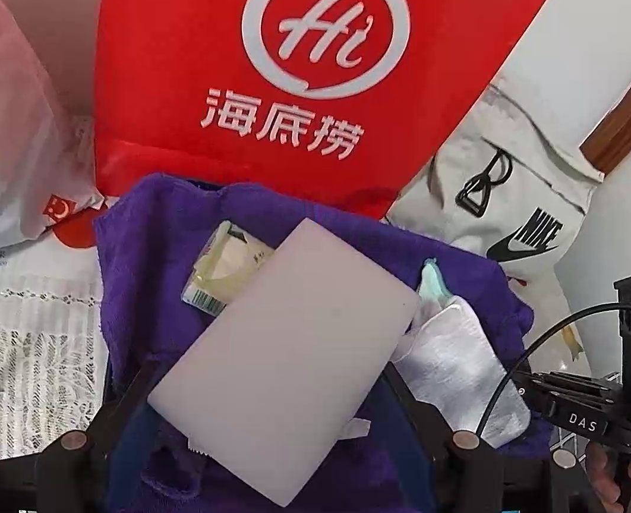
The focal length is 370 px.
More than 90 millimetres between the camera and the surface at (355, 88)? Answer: yes
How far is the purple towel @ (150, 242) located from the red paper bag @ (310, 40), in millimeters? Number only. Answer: 142
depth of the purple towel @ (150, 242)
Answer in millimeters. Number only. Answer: 194
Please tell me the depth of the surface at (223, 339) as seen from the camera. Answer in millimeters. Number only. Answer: 102
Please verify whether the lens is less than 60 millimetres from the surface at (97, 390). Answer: no
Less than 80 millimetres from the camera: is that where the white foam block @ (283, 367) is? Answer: no
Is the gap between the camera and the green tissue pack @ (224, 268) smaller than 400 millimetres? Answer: yes
